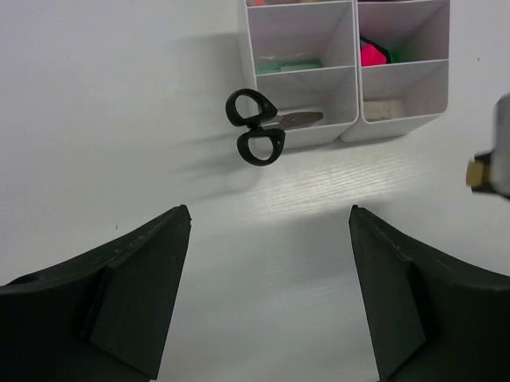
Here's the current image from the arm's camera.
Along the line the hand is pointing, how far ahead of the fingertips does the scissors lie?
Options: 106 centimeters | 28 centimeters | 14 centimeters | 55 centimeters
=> 14 centimeters
